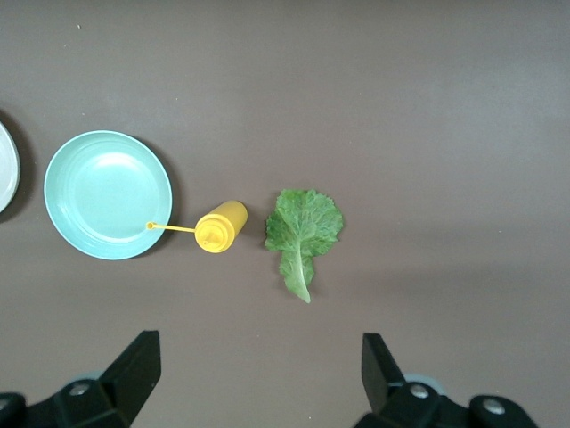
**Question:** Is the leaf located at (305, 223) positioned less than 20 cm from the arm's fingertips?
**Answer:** No.

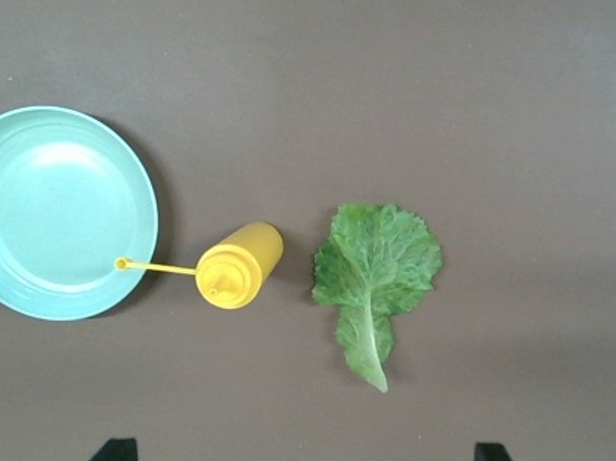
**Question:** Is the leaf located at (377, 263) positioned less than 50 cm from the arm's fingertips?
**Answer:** Yes.

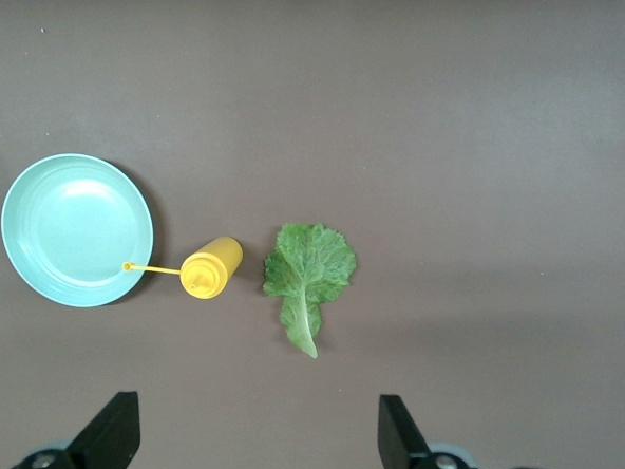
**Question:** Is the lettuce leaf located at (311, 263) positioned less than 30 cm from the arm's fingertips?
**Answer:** No.

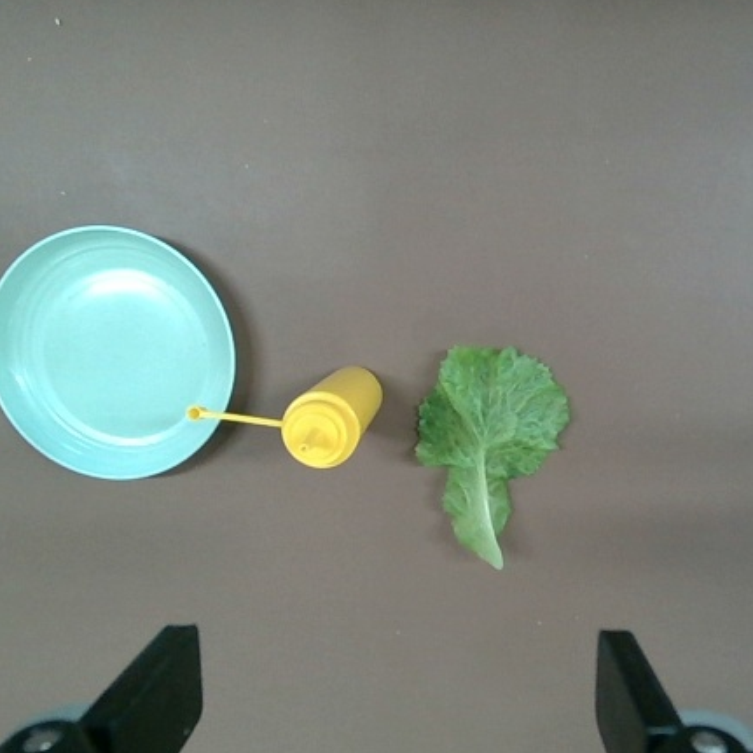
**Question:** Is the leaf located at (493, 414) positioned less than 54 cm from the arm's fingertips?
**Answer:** Yes.

